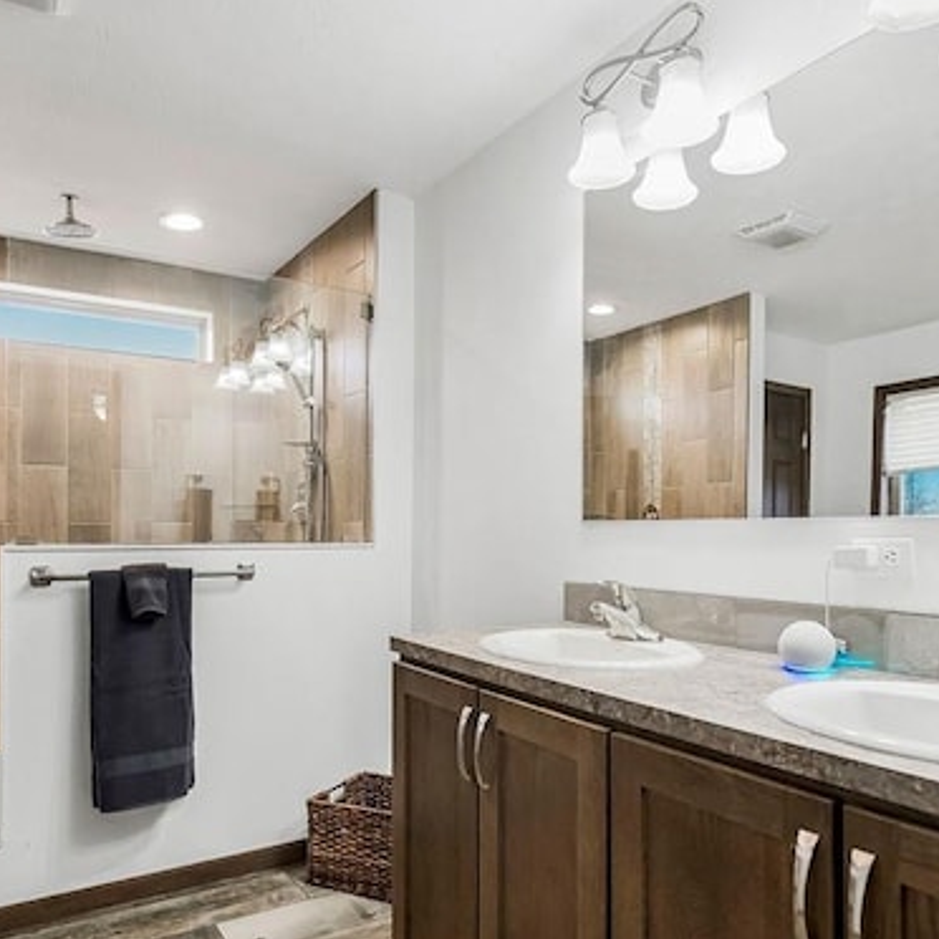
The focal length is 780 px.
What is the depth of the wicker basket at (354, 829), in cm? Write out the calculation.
Edges: (361, 772), (361, 896)
Actual span ≈ 38.4 cm
Apparent span = 896 − 772 = 124 px
Distance = focal length × actual span ÷ apparent span = 780 × 38.4 ÷ 124 = 241.5 cm
